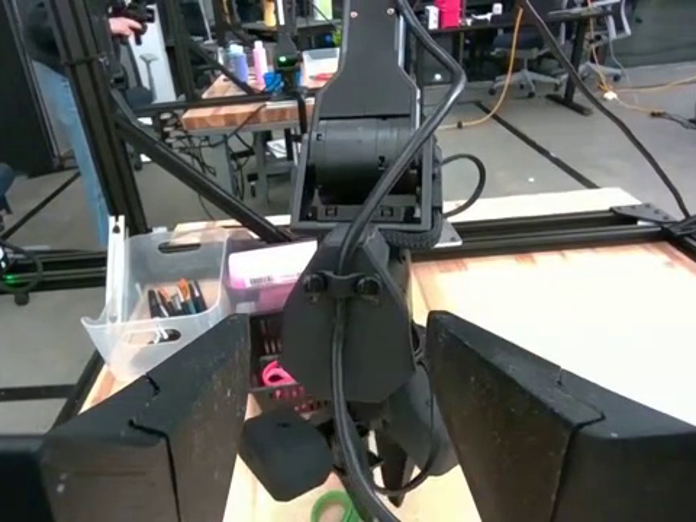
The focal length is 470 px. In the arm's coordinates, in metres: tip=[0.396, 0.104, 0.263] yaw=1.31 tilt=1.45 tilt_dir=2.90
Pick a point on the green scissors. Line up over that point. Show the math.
Green scissors: pixel (332, 499)
Going straight down, the gripper lands: below the picture
Error right in the picture ≈ -0.026 m
Error up in the picture ≈ 0.148 m
Picture right, in the arm's axes = (cos(yaw), sin(yaw)) = (cos(1.31), sin(1.31)) = (0.258, 0.966)
Picture up, in the arm's axes = (-sin(yaw), cos(yaw)) = (-0.966, 0.258)
Move = error right × picture right + error up × picture up = -0.026 × (0.258, 0.966) + 0.148 × (-0.966, 0.258) = (-0.150, 0.013) m
Goal = tip + move = (0.396, 0.104) + (-0.150, 0.013) = (0.246, 0.117) m
Distance to move = √((-0.150)² + 0.013²) = 0.151 m
Lined up already (within 0.02 m)? 0.151 ≥ 0.02, so no
